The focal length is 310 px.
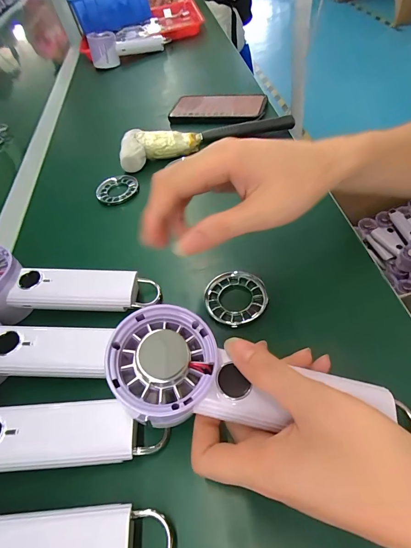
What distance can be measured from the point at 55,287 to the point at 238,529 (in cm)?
24.0

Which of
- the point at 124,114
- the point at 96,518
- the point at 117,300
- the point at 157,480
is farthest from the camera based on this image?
the point at 124,114

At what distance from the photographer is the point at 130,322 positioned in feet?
0.608

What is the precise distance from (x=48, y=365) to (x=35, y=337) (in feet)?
0.097

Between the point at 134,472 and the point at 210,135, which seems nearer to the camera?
the point at 134,472

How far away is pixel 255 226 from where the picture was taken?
0.687 feet

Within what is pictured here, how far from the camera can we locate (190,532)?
198 mm

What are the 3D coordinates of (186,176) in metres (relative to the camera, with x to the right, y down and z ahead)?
(-0.012, -0.064, 0.204)

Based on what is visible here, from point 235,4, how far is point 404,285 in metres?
1.450

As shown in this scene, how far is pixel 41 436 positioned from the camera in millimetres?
213

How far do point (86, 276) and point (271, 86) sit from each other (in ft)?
8.961

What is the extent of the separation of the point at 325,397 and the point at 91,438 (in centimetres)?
15.7

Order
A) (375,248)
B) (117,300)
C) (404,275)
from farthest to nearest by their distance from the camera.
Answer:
(375,248)
(404,275)
(117,300)

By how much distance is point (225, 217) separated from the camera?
0.204 metres

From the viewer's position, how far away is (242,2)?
4.841ft

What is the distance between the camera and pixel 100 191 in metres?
0.425

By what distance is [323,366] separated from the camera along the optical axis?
21.4 cm

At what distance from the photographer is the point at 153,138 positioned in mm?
438

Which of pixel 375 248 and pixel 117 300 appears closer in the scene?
pixel 117 300

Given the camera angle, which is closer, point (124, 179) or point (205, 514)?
point (205, 514)

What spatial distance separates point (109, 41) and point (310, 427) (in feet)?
2.854

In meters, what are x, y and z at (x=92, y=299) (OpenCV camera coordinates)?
(-0.104, 0.023, 0.287)

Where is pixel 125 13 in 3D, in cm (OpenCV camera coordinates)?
(-21.0, -68.3, 81.7)
